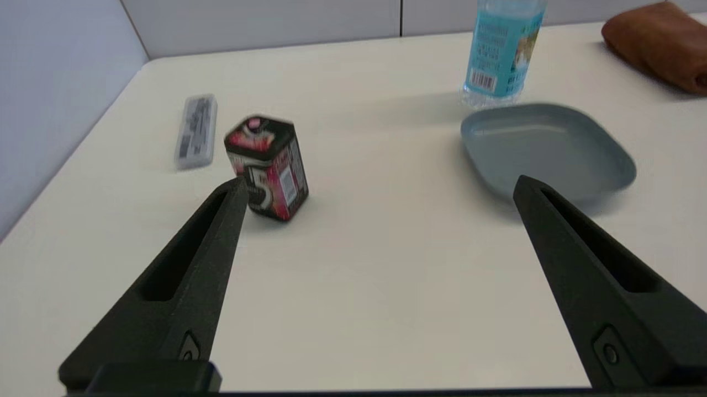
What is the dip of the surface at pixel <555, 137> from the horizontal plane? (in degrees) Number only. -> 5
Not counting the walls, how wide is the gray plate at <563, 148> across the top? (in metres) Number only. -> 0.136
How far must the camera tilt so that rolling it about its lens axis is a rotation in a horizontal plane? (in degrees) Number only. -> 44
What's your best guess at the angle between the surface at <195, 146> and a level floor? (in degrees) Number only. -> 0
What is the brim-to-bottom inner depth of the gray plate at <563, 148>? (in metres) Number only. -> 0.019
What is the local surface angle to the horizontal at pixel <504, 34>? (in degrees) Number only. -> 90
